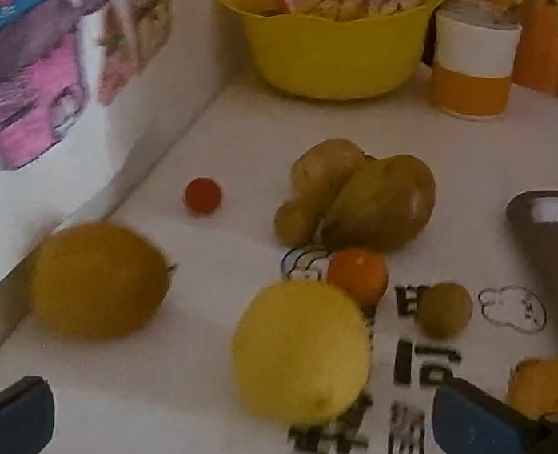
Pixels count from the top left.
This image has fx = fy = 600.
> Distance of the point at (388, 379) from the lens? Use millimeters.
about 261 mm
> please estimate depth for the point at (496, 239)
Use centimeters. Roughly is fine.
about 37 cm
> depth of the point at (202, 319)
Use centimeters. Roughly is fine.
about 29 cm
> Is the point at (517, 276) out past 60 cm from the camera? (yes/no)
no
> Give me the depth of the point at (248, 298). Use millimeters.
about 309 mm
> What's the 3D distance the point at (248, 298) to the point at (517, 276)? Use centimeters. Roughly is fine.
about 16 cm
